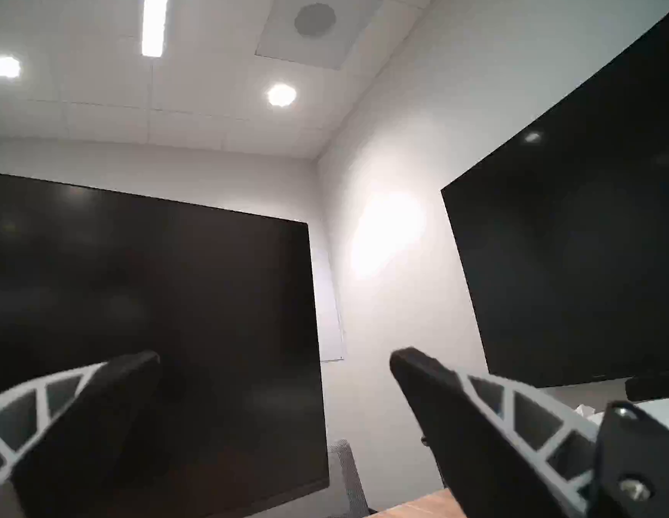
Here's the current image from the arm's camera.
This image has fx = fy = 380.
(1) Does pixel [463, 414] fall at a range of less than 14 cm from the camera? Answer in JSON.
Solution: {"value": true}
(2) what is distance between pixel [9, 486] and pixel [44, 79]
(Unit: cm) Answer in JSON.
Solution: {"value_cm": 293}
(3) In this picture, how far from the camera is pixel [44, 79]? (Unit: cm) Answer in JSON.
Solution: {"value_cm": 200}
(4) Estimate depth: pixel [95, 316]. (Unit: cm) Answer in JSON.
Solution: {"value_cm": 31}
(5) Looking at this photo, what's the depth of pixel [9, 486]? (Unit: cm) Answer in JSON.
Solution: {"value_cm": 5}
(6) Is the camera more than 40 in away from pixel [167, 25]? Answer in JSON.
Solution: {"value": true}
